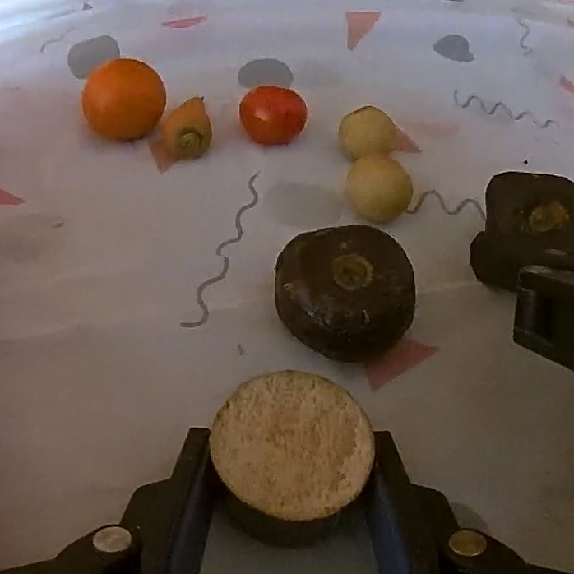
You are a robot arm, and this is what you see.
Question: Grasp planning: width of the tomato seen at (275, 115)?
A) 3.0 cm
B) 1.5 cm
Answer: A)

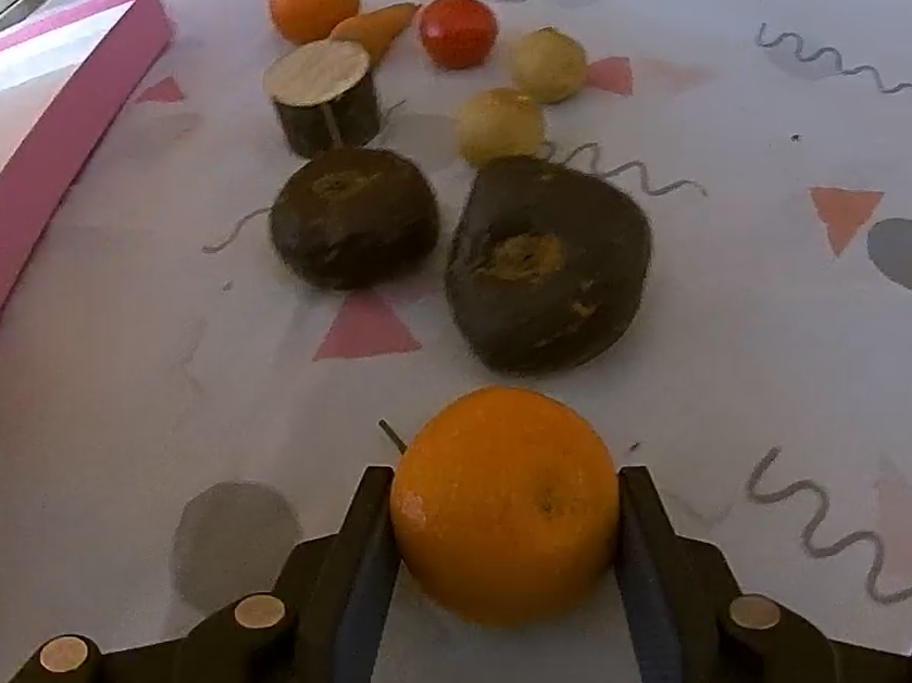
Question: Grasp planning: width of the orange seen at (503, 491)?
A) 7.1 cm
B) 1.9 cm
C) 1.0 cm
D) 3.7 cm
Answer: D)

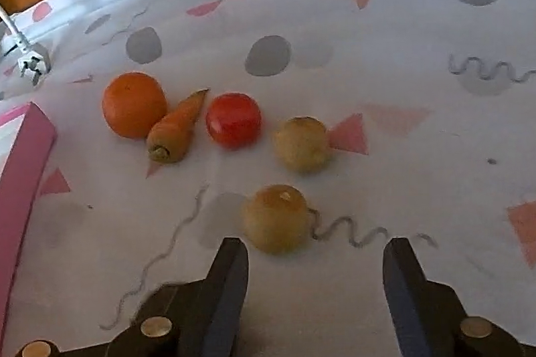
Question: Grasp planning: width of the red fruit seen at (231, 120) (cm)?
Answer: 2.9 cm

